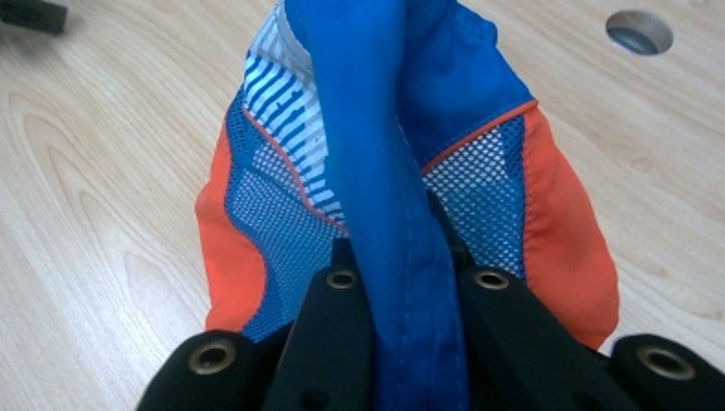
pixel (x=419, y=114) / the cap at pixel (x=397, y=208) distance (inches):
1.9
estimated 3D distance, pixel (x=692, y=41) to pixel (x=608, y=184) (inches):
6.2
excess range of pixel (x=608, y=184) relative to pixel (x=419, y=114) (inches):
6.0
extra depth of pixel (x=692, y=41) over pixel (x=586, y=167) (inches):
1.7
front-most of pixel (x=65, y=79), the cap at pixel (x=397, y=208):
cap at pixel (x=397, y=208)
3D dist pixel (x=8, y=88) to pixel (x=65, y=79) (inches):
1.7
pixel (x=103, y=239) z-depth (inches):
9.9
